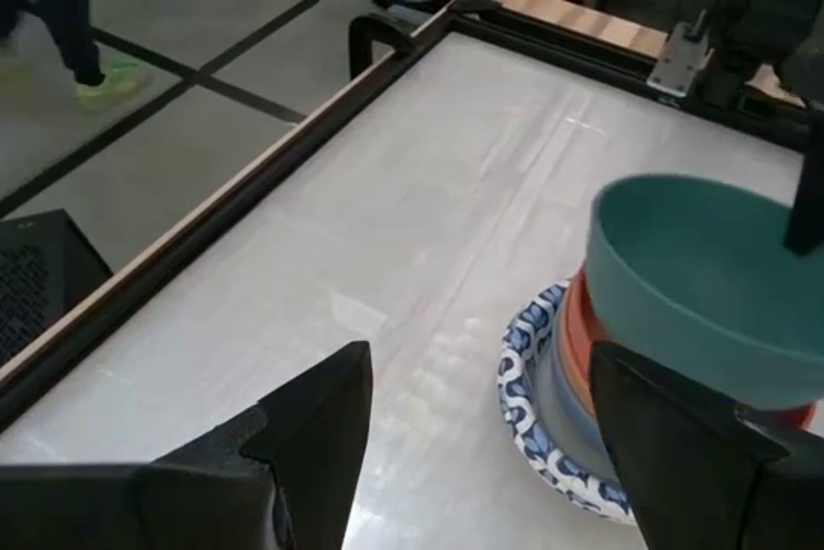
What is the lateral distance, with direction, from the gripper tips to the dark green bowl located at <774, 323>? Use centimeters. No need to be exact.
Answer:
Should be 20 centimeters to the right.
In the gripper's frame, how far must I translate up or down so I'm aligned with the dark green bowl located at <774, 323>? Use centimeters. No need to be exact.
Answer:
Move the gripper 8 centimeters down.
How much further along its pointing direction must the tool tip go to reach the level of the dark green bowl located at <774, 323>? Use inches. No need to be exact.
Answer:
Roughly 7 inches ahead of the tips.
